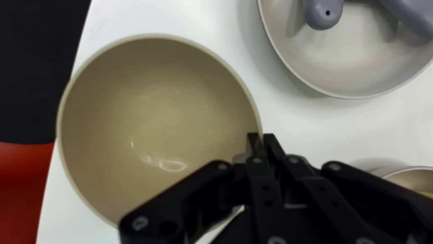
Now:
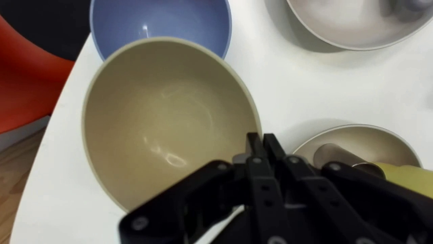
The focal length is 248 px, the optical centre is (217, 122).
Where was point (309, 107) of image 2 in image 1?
[329, 157]
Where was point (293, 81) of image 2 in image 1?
[305, 136]
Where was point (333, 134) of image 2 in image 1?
hidden
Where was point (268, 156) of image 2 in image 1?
on the gripper
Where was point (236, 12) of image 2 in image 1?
hidden
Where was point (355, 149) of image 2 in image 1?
hidden
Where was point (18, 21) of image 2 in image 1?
out of view
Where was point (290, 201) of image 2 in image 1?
on the gripper
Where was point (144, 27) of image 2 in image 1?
hidden
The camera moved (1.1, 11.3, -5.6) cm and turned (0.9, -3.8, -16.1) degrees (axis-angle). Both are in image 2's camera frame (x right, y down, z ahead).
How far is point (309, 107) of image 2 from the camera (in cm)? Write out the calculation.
Match in image 1: (329, 157)
Lens distortion: small
Corrected for the turn = (329, 157) rotated by (-0.9, 3.8, 16.1) degrees = (334, 195)
Disparity in y = 195 - 107 = 88 px
Pixels from centre = 195 - 122 = 73 px
Depth = (focal length * move down - pixels from centre * move ahead) / disparity = (248 * 11.3 - 73 * (-5.6)) / 88 = (2802.4 - (-408.8)) / 88 = 3211.2 / 88 = 36.5 cm
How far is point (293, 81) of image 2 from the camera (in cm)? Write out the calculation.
Match in image 1: (305, 136)
Lens distortion: small
Corrected for the turn = (305, 136) rotated by (-0.9, 3.8, 16.1) degrees = (316, 167)
Disparity in y = 167 - 81 = 86 px
Pixels from centre = 167 - 122 = 45 px
Depth = (focal length * move down - pixels from centre * move ahead) / disparity = (248 * 11.3 - 45 * (-5.6)) / 86 = (2802.4 - (-252)) / 86 = 3054.4 / 86 = 35.5 cm
